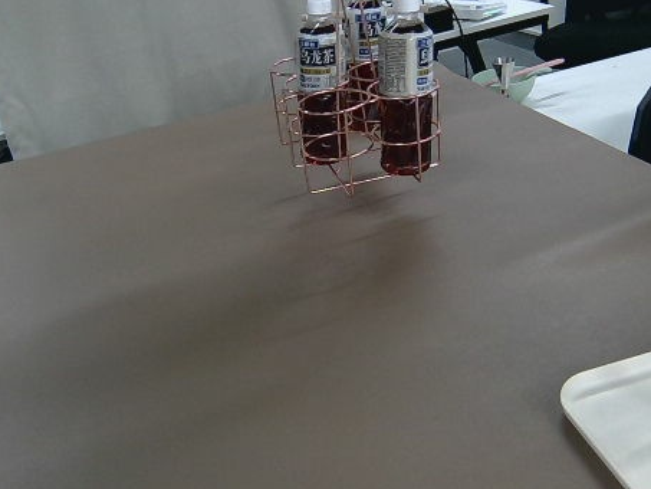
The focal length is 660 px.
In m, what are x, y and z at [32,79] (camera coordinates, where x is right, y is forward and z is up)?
(-0.821, 1.832, 0.461)

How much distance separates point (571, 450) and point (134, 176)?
87.6 cm

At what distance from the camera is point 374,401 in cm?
56.9

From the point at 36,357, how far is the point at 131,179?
49.0 cm

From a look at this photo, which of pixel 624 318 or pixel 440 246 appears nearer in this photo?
pixel 624 318

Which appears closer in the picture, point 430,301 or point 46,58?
point 430,301

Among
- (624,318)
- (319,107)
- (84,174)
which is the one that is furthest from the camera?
(84,174)

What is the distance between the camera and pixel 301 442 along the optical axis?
543mm

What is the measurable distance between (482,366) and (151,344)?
1.107 ft

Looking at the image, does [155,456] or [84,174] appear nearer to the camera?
[155,456]

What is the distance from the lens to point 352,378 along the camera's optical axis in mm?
599

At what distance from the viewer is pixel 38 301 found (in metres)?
0.82

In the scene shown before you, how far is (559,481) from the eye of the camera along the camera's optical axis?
472mm

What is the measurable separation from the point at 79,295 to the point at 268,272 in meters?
0.24

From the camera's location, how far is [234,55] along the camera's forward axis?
193.0 cm

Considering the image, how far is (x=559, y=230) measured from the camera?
760 mm

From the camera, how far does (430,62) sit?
2.577ft

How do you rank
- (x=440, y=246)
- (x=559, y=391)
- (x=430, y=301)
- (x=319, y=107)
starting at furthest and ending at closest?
(x=319, y=107) → (x=440, y=246) → (x=430, y=301) → (x=559, y=391)

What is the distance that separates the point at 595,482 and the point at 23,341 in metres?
0.59

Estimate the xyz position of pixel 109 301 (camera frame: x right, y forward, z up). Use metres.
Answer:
(-0.256, 0.787, -0.067)

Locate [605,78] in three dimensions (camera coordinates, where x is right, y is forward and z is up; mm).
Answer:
(621, 1478, 369)

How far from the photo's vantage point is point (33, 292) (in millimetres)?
836

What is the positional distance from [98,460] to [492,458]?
32.2 cm
